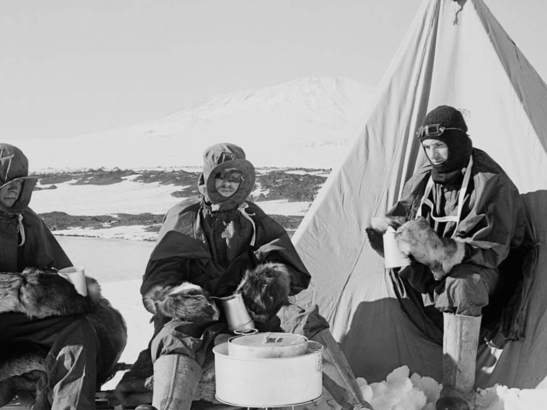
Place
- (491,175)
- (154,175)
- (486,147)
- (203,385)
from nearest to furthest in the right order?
1. (203,385)
2. (491,175)
3. (486,147)
4. (154,175)

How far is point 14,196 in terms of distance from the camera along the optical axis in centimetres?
320

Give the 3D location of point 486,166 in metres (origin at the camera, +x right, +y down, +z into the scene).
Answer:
(1.12, -0.20, 3.80)

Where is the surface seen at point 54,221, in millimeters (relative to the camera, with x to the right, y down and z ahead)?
(-4627, 342, 15229)

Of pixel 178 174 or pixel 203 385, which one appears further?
pixel 178 174

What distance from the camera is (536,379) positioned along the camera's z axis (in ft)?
12.0

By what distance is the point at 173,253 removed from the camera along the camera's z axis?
3.25 m

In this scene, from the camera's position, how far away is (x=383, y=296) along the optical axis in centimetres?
423

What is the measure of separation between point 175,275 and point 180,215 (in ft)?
0.99

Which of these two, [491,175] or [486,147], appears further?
[486,147]

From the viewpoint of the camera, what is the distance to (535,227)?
155 inches

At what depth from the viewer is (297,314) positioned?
132 inches

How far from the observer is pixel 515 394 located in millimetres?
3422

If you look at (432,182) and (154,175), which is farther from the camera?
(154,175)

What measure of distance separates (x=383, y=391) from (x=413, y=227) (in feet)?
2.69

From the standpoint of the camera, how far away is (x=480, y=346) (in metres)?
4.03

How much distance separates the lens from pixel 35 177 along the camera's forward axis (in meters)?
3.30

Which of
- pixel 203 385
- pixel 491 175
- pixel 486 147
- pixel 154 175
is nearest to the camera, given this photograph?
pixel 203 385

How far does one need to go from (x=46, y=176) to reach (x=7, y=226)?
2295 centimetres

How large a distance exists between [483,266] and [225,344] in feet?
4.77

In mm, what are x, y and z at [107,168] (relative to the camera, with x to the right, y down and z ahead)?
(-8053, -1788, 35219)

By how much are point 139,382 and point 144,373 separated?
0.24 feet

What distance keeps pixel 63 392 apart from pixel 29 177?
0.94m
